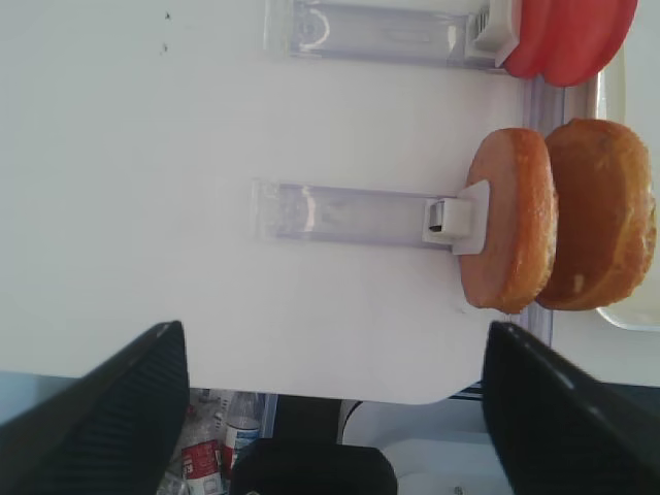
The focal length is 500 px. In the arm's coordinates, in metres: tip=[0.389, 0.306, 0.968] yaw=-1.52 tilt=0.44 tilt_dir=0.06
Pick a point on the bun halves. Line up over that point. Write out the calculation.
Bun halves: pixel (510, 232)
Where the gripper would land: (331, 291)
Offset right in the image ≈ 0.080 m
Offset up in the image ≈ 0.031 m
Image right, in the arm's axes = (cos(yaw), sin(yaw)) = (cos(-1.52), sin(-1.52)) = (0.051, -0.999)
Image up, in the arm's axes = (-sin(yaw), cos(yaw)) = (0.999, 0.051)
Move = offset right * image right + offset up * image up = 0.080 * (0.051, -0.999) + 0.031 * (0.999, 0.051) = (0.035, -0.078) m
Target = tip + move = (0.389, 0.306) + (0.035, -0.078) = (0.424, 0.228) m
Distance to move = sqrt(0.035^2 + (-0.078)^2) = 0.085 m
Lined up before moving (within 0.02 m)? 0.085 >= 0.02, so no
